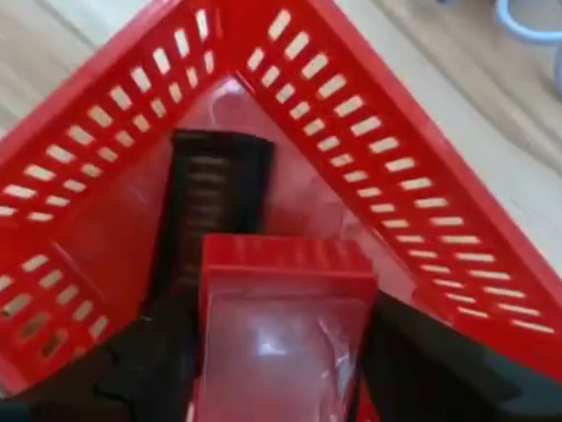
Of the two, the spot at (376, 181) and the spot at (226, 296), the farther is the spot at (376, 181).
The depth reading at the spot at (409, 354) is three inches.
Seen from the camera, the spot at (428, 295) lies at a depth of seven inches.
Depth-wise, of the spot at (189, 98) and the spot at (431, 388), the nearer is the spot at (431, 388).
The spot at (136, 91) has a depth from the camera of five inches.
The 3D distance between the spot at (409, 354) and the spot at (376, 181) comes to three inches.
